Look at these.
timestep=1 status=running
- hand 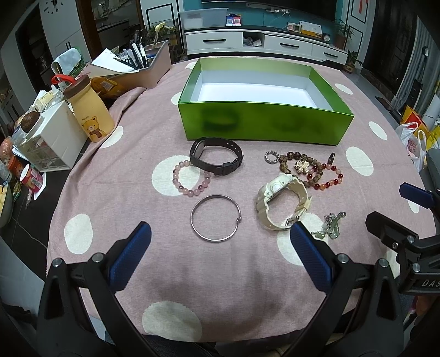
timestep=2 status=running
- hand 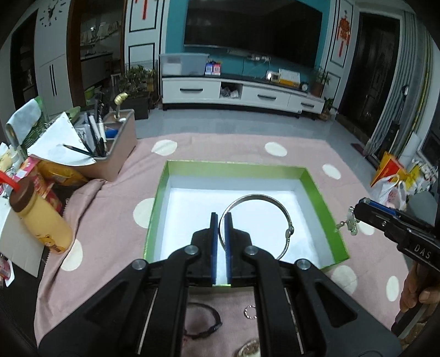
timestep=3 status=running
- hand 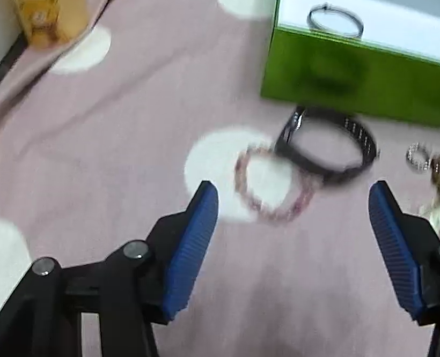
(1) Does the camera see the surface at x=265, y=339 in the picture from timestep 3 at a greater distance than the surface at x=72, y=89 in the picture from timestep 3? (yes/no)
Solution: no
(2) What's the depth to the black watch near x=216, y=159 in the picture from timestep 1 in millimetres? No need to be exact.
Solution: 249
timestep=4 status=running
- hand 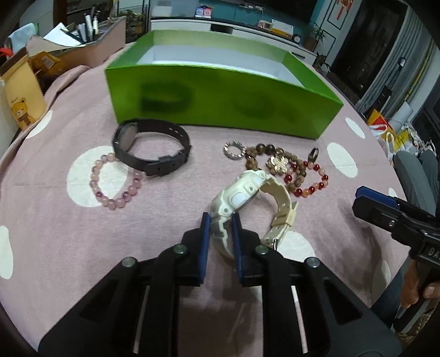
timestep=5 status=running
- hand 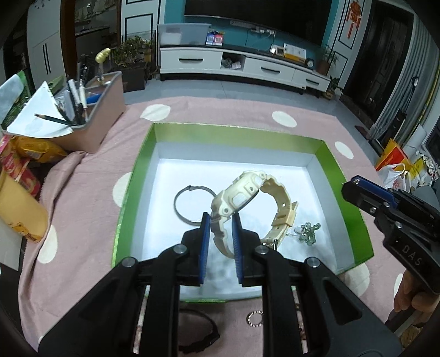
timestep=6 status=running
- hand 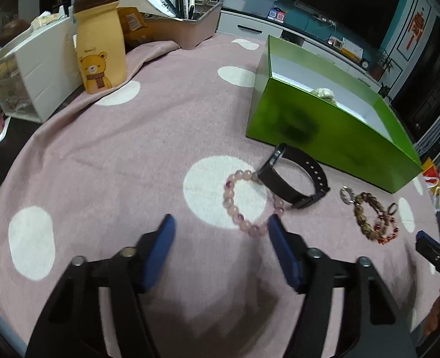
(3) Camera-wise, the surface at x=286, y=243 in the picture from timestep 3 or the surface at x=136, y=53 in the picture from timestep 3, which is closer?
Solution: surface at x=286, y=243 in the picture from timestep 3
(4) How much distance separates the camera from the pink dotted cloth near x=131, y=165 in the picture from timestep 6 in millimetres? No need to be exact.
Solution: 146
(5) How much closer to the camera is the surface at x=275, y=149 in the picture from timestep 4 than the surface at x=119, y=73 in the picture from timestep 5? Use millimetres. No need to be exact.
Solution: 88
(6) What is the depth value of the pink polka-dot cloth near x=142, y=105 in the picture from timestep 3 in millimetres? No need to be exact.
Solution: 246
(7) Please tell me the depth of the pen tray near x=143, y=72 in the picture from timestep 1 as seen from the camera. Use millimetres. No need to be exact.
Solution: 345
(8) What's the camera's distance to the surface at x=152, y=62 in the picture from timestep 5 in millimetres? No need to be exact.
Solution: 1377
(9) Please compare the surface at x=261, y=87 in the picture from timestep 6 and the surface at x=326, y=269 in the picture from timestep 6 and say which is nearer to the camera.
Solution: surface at x=326, y=269 in the picture from timestep 6
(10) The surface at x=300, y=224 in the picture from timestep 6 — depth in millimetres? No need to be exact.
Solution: 148
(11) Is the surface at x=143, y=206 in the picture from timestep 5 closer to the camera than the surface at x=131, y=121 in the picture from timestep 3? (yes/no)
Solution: yes
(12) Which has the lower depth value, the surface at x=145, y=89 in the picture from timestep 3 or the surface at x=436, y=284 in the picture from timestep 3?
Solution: surface at x=436, y=284 in the picture from timestep 3
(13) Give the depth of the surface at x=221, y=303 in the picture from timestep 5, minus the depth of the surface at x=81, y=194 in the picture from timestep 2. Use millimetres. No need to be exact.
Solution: -111
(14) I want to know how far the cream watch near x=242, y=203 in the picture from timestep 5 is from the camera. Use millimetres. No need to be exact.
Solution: 108
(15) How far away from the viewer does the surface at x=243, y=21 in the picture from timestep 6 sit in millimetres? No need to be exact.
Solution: 1190
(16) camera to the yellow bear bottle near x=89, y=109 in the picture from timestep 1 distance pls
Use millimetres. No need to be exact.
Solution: 237
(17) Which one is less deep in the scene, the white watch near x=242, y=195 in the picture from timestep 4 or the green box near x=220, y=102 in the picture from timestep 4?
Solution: white watch
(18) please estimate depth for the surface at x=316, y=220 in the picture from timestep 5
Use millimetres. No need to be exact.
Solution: 230
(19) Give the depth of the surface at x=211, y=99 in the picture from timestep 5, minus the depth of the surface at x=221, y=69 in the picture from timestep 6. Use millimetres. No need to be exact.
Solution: 140
